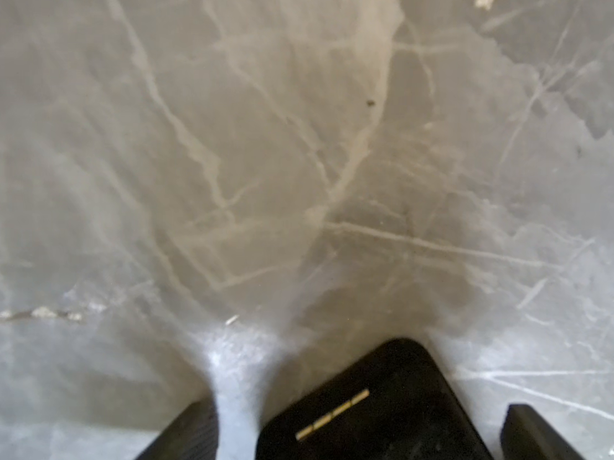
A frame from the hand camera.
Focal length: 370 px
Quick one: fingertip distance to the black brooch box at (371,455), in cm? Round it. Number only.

1

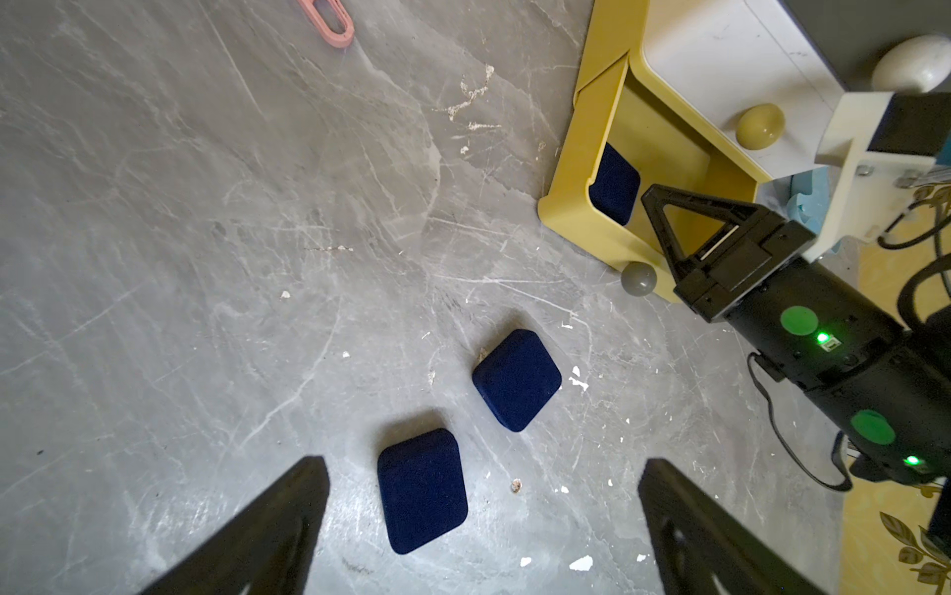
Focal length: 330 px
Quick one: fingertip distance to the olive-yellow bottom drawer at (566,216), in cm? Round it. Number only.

21

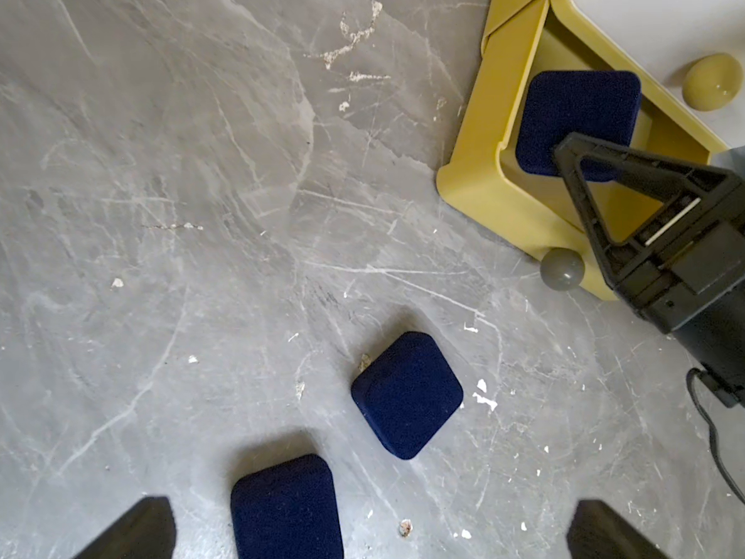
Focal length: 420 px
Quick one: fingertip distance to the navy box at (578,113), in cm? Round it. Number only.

25

